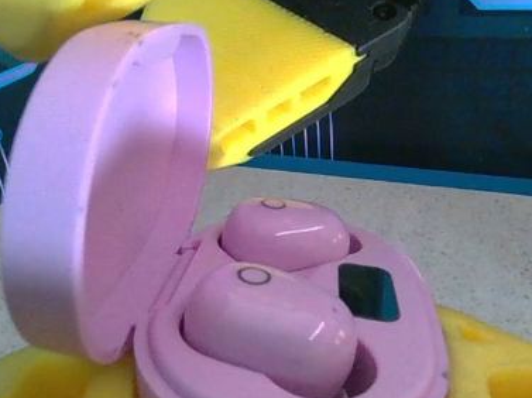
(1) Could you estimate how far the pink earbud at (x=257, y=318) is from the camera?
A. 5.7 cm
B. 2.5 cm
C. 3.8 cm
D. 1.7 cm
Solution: A
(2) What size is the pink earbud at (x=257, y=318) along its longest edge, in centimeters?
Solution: 1.9 cm
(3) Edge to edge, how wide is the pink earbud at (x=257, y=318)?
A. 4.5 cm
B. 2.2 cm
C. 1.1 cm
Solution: C
